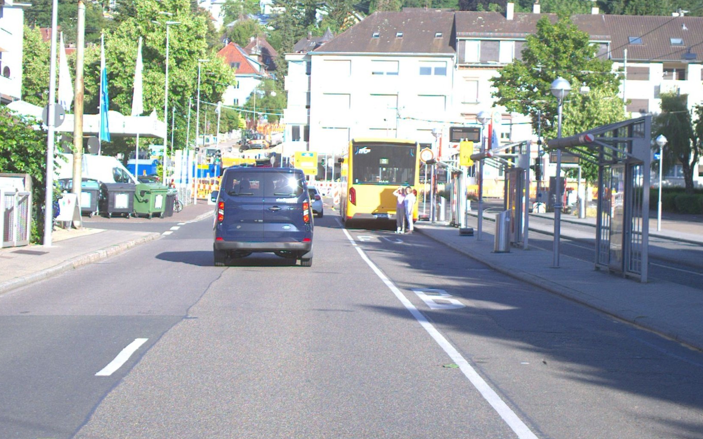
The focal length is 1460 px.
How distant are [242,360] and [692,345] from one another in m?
5.19

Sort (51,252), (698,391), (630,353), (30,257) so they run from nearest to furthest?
(698,391), (630,353), (30,257), (51,252)

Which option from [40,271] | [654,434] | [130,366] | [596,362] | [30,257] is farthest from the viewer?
[30,257]

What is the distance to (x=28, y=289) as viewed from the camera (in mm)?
22832

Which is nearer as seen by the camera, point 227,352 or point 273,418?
point 273,418

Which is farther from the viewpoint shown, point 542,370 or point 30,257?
point 30,257

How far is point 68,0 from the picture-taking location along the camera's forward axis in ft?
110

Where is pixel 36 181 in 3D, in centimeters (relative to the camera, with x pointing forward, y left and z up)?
(3343, 721, 87)

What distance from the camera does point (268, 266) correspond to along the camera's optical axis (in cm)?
2894

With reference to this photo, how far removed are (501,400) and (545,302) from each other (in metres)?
10.2

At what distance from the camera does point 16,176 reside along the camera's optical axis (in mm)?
33658

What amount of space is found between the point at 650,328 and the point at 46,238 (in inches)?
784

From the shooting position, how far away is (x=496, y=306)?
65.0ft

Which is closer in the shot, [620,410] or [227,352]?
[620,410]

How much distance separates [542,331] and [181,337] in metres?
4.10

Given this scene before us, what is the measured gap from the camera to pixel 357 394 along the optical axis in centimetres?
1107

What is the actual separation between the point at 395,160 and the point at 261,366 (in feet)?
128

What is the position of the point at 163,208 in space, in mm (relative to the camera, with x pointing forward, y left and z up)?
(60900, 7844, 452)

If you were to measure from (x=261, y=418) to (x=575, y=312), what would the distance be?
10.2 metres

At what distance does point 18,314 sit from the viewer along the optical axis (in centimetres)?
1789

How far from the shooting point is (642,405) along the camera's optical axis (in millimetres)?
10939

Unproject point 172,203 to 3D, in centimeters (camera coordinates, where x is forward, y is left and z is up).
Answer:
(6121, 749, 68)

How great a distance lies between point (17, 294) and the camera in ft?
71.8
